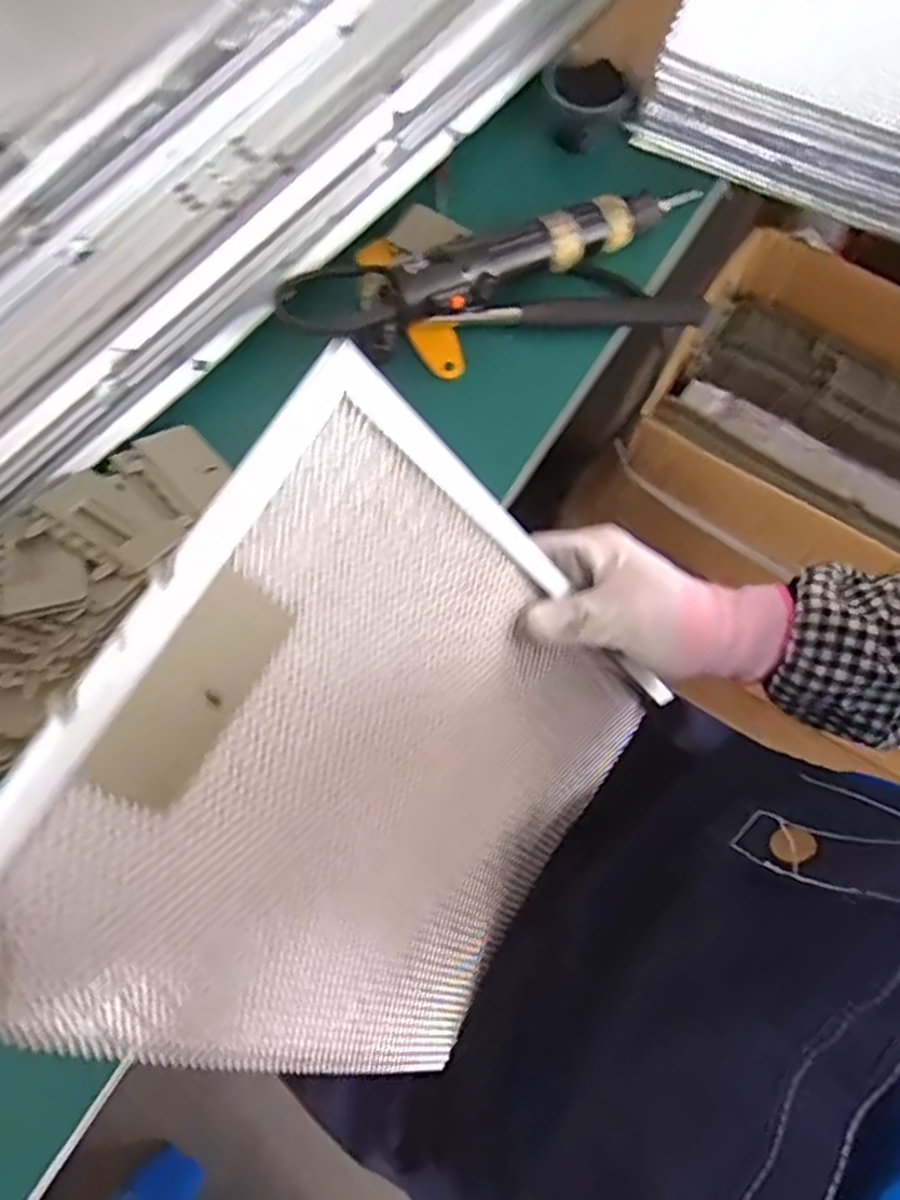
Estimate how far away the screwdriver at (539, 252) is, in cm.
51.2
